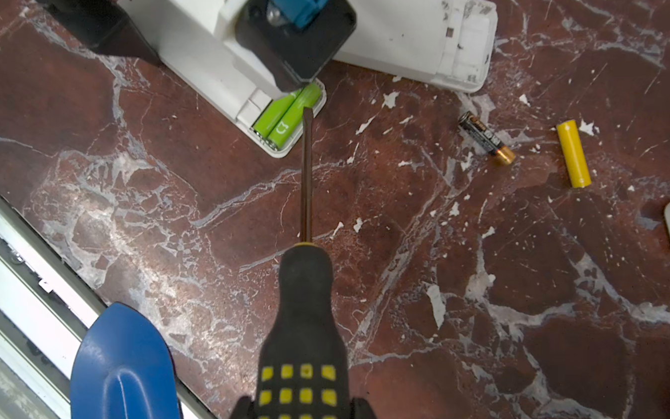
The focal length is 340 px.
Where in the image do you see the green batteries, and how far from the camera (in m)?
(287, 118), 0.209 m

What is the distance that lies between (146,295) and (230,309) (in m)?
0.053

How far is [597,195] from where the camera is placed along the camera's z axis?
261mm

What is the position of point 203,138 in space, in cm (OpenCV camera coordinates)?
(-8.6, -4.3, 21.2)

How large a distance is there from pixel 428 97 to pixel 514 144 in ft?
0.225

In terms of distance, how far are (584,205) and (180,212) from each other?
0.278m

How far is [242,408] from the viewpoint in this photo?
7.0cm

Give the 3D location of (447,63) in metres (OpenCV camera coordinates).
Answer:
(0.070, -0.087, 0.227)

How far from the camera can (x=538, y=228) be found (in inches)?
9.93

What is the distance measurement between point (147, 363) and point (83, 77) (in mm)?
174

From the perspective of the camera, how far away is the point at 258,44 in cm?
11.7

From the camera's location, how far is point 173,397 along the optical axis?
19.8cm

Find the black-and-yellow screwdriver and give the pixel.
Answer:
(306, 313)

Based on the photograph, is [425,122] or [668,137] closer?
[425,122]

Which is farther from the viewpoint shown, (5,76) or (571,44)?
(571,44)

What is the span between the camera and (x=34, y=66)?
0.637 ft

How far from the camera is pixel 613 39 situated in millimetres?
267

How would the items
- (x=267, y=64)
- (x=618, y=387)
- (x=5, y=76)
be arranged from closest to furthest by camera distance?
(x=267, y=64)
(x=5, y=76)
(x=618, y=387)

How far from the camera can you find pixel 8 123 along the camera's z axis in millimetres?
190

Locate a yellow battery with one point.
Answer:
[573,154]
